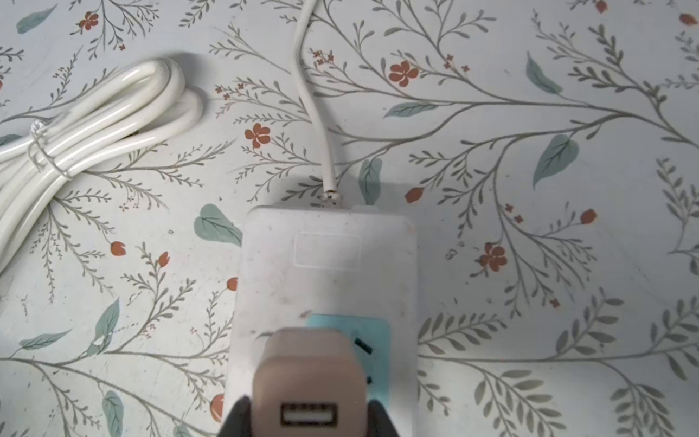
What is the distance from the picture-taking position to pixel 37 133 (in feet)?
0.573

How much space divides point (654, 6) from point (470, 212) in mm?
157

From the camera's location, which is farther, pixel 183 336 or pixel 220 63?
pixel 220 63

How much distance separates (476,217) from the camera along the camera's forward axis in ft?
0.640

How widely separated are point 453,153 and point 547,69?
0.232 ft

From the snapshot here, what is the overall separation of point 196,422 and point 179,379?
0.068 ft

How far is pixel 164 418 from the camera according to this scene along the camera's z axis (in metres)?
0.171

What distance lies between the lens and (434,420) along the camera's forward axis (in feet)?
0.568

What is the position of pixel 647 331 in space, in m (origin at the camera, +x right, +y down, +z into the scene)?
(0.134, 0.048, 0.183)

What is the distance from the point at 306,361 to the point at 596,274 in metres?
0.166

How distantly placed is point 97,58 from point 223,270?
15.8 centimetres

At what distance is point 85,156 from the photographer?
7.07 inches

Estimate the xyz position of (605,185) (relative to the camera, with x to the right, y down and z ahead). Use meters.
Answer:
(0.128, -0.016, 0.199)

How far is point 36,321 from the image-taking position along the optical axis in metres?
0.180

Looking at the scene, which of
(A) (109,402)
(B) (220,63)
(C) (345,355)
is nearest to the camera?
(C) (345,355)

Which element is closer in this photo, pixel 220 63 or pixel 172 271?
pixel 172 271

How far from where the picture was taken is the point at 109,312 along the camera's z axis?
0.596 feet

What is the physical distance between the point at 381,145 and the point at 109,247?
159 mm

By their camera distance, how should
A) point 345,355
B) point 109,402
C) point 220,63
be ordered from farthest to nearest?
point 220,63 > point 109,402 > point 345,355

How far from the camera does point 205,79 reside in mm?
213

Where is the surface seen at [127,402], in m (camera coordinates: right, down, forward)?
(-0.111, 0.086, 0.172)

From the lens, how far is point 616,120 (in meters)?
0.207

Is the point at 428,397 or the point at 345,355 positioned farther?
the point at 428,397
